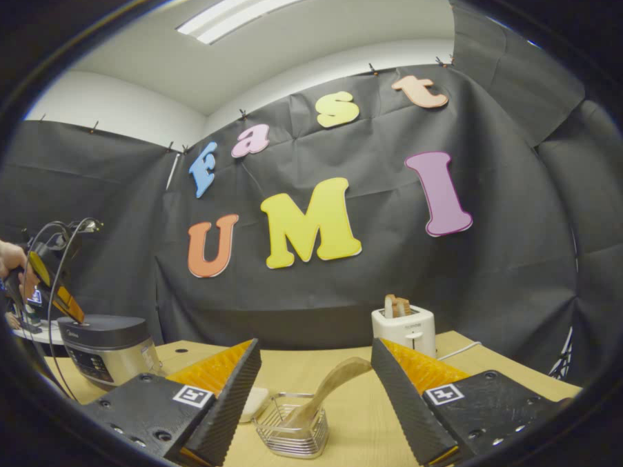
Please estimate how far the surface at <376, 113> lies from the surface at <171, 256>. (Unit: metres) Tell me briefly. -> As the crow flies, the surface at <376, 113> to the surface at <171, 256> is 1.254 metres.
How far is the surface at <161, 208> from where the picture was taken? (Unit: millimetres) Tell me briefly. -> The surface at <161, 208> sits 1278 millimetres from the camera.
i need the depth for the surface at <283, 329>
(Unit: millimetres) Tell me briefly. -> The distance between the lens and the surface at <283, 329> is 725 millimetres.
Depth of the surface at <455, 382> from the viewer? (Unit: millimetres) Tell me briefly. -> Relative to the camera, the surface at <455, 382> sits at a depth of 59 millimetres.
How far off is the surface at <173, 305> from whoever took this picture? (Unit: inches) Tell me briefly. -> Looking through the camera, the surface at <173, 305> is about 38.4 inches away.
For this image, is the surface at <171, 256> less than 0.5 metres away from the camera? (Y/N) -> N
